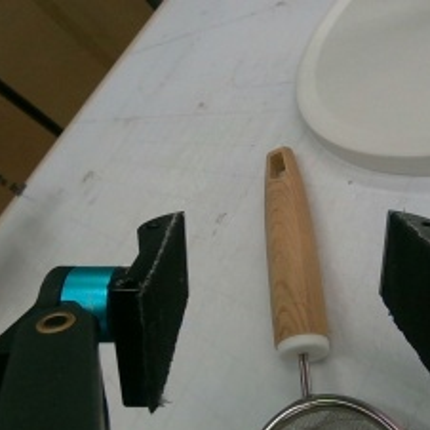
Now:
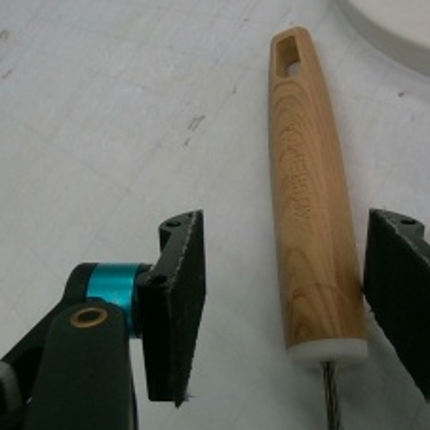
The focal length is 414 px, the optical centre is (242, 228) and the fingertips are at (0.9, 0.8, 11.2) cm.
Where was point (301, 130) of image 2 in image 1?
[285, 210]
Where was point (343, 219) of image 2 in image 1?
[312, 264]
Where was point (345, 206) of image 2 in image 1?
[313, 257]
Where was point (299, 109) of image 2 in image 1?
[284, 197]
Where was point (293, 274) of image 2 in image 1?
[279, 298]
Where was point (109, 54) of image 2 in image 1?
[162, 179]
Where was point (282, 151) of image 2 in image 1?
[272, 224]
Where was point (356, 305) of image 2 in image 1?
[321, 315]
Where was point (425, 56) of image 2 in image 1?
[359, 156]
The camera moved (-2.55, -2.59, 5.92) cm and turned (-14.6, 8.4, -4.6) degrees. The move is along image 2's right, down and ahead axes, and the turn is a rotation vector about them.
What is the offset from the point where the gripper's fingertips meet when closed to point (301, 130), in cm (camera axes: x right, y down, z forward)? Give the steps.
In image 1: (285, 210)
Lens distortion: small
Without the rotation = (285, 210) rotated by (14.6, -8.4, 4.6) degrees = (230, 102)
Shift in x = 230 − 301 = -71 px
Pixels from centre = 230 − 242 = -12 px
Depth = (focal length × move right − pixels from centre × move ahead) ÷ shift = (414 × (-2.55) − (-12) × 5.92) ÷ (-71) = (-1055.7 − (-71.04)) ÷ (-71) = -984.66 ÷ (-71) = 13.9 cm
Right of the camera = (x − centre x) × depth ÷ focal length = (301 − 242) × 13.9 ÷ 414 = 2.0 cm
Down from the camera = (y − centre y) × depth ÷ focal length = (130 − 228) × 13.9 ÷ 414 = -3.3 cm
Offset = (right, down, depth) − fingertips = (2.0, -3.3, 13.9) − (0.9, 0.8, 11.2) = (1.1, -4.1, 2.7) cm
Is that point where the fingertips would close? no
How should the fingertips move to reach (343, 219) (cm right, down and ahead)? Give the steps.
In image 1: (312, 264)
Lens distortion: small
Without the rotation = (312, 264) rotated by (14.6, -8.4, 4.6) degrees = (252, 161)
Shift in x = 252 − 343 = -91 px
Pixels from centre = 252 − 242 = 10 px
Depth = (focal length × move right − pixels from centre × move ahead) ÷ shift = (414 × (-2.55) − 10 × 5.92) ÷ (-91) = (-1055.7 − 59.2) ÷ (-91) = -1114.9 ÷ (-91) = 12.3 cm
Right of the camera = (x − centre x) × depth ÷ focal length = (343 − 242) × 12.3 ÷ 414 = 3.0 cm
Down from the camera = (y − centre y) × depth ÷ focal length = (219 − 228) × 12.3 ÷ 414 = -0.3 cm
Offset = (right, down, depth) − fingertips = (3.0, -0.3, 12.3) − (0.9, 0.8, 11.2) = (2.1, -1.1, 1.1) cm
Is that point where the fingertips would close? maybe
